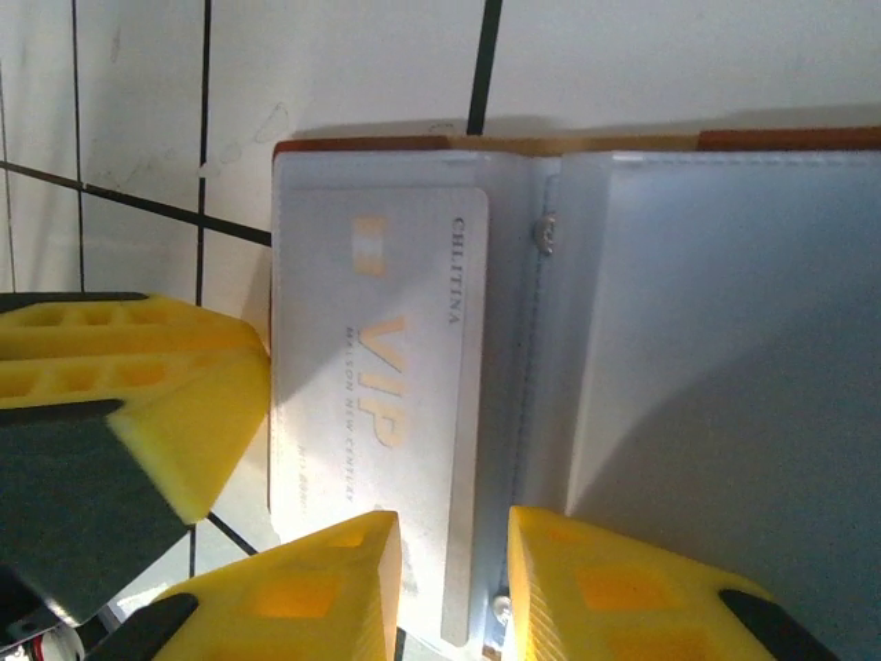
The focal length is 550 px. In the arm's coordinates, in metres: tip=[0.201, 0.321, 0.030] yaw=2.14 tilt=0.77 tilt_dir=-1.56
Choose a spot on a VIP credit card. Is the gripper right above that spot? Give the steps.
VIP credit card: pixel (380, 267)
Where the gripper would land: (468, 528)
Offset right in the picture ≈ -0.018 m
Offset up in the picture ≈ 0.047 m
Picture right, in the arm's axes = (cos(yaw), sin(yaw)) = (cos(2.14), sin(2.14)) = (-0.539, 0.842)
Picture up, in the arm's axes = (-sin(yaw), cos(yaw)) = (-0.842, -0.539)
Move = offset right × picture right + offset up × picture up = -0.018 × (-0.539, 0.842) + 0.047 × (-0.842, -0.539) = (-0.030, -0.040) m
New position = tip + move = (0.201, 0.321) + (-0.030, -0.040) = (0.171, 0.281) m
Distance to move = √((-0.030)² + (-0.040)²) = 0.050 m
Lined up (within 0.02 m)? 0.050 ≥ 0.02, so no
